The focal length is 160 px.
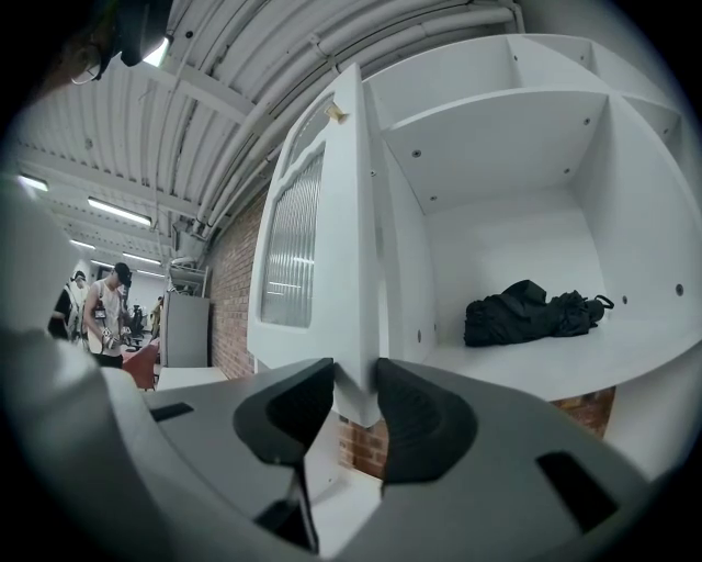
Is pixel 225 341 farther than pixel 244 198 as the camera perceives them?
No

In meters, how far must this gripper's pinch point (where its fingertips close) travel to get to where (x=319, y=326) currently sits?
0.030

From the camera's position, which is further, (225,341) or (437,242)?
(225,341)

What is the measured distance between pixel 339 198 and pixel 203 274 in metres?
2.993

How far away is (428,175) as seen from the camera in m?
0.261

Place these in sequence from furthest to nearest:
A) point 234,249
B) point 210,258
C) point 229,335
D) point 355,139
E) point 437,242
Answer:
point 210,258 → point 234,249 → point 229,335 → point 437,242 → point 355,139

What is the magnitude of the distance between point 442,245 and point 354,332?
0.322 meters

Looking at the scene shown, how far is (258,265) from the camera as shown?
0.896 ft

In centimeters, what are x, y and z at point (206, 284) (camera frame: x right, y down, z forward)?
(-223.2, 10.4, 202.1)

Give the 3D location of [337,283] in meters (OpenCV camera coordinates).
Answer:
(-0.012, 0.004, 0.118)

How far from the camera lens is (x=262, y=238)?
11.11 inches

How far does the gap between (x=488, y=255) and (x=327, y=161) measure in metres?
0.335

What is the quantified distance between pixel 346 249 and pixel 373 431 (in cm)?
58.9

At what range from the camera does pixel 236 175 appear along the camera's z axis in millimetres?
1165

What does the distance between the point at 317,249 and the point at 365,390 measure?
0.111 metres

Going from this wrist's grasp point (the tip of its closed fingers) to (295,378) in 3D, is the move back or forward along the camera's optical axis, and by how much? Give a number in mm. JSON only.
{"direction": "back", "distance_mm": 33}

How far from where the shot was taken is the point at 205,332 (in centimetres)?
154.6

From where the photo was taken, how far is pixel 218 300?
157.3 cm

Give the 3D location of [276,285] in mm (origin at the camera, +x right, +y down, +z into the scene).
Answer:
(-109, 11, 221)

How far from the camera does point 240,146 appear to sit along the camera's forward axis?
92.6cm

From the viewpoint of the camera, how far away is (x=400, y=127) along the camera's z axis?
0.591ft

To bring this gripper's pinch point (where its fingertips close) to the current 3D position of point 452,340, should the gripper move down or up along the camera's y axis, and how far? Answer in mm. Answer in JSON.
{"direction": "down", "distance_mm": 71}

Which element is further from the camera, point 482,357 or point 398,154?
point 398,154

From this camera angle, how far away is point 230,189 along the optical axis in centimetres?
130.3

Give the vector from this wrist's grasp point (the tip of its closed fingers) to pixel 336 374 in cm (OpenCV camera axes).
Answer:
(-0.6, 1.7, 0.4)

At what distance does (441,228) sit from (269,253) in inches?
14.14

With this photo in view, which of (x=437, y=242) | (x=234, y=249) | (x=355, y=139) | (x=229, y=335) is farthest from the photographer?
(x=234, y=249)
